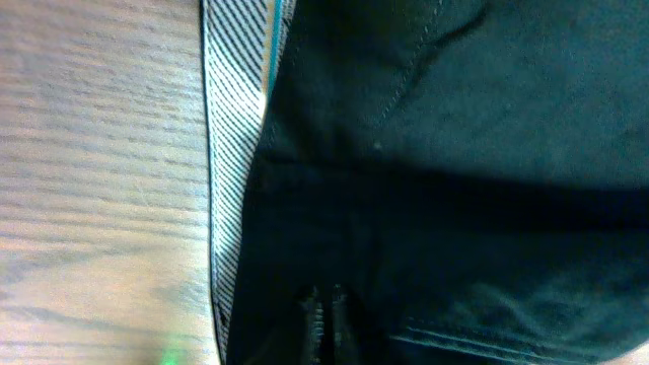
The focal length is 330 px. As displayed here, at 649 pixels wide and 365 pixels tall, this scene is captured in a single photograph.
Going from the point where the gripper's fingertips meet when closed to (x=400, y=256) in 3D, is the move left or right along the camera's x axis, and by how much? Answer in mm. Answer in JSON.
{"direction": "right", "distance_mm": 37}

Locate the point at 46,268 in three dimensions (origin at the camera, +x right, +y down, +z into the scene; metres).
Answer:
(-0.123, 0.037, 0.143)

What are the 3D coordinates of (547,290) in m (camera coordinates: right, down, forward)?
(0.127, 0.062, 0.189)

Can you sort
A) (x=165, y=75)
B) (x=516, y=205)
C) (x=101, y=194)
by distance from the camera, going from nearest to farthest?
(x=165, y=75) → (x=101, y=194) → (x=516, y=205)

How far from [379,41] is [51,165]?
12.1cm

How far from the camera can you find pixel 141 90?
0.10 m

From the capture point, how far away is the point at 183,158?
0.394ft

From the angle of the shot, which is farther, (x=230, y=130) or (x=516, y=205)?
(x=516, y=205)

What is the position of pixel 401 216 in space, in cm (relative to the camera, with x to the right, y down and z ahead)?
(3.3, 1.5, 14.8)

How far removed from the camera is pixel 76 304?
6.23 inches

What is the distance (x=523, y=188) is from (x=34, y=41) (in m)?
0.18

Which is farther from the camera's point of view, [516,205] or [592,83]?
[516,205]

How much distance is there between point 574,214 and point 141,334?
9.19 inches

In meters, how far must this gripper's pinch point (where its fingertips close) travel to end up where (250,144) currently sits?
0.06

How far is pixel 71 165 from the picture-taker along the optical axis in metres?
0.12

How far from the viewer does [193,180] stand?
126mm

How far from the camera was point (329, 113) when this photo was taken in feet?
0.38

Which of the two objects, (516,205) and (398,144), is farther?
(516,205)

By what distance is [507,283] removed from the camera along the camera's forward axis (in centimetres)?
18.2

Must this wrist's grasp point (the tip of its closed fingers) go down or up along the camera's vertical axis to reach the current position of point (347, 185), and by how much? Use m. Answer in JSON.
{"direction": "up", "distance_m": 0.033}

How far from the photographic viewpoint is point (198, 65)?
4.01 inches

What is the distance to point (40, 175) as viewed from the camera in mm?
117

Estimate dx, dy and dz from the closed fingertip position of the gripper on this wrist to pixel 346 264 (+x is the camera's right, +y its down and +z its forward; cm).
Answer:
(1.0, 0.5, 6.4)

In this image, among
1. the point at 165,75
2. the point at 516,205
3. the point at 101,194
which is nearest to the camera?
the point at 165,75

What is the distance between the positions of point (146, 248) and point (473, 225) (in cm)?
14.9

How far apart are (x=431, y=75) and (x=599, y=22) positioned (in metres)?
0.06

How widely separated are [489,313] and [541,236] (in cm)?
6.0
